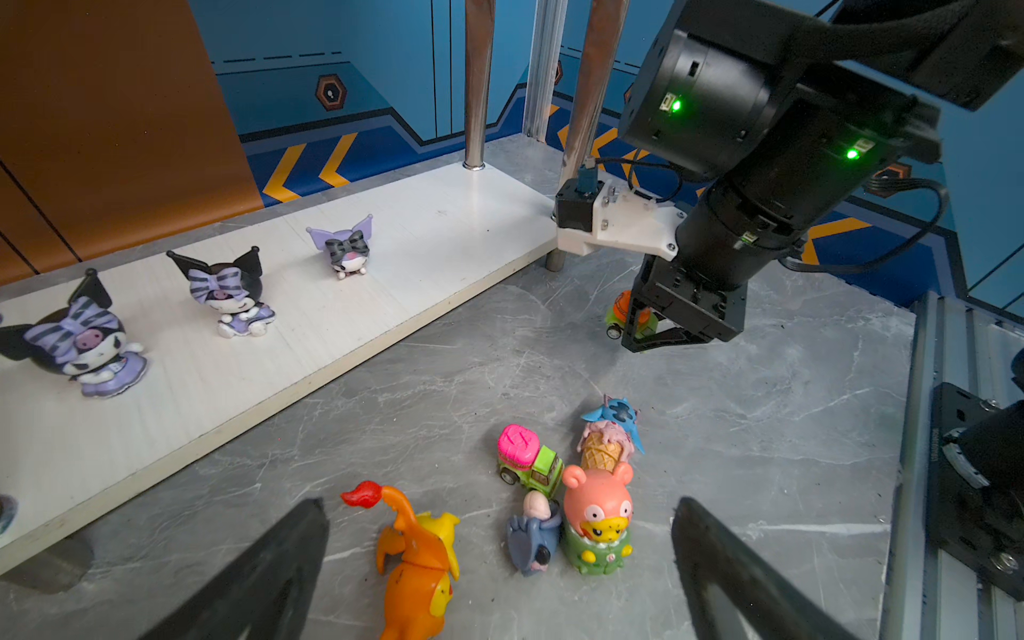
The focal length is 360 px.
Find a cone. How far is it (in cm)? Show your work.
Location: (602, 454)
Edge pixels: (582, 450), (620, 453)
Size in the image = sqrt((620 - 582)**2 + (453 - 450)**2) = 38 px
Actual size ~ 2.7 cm
Depth = focal length * actual size / size in the image = 360 * 2.7 / 38 = 25.6 cm
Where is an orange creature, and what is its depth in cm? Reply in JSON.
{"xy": [417, 594], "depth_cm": 19.2}
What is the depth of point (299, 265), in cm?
31.9
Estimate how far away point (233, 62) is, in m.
0.431
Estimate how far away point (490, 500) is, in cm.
26.2
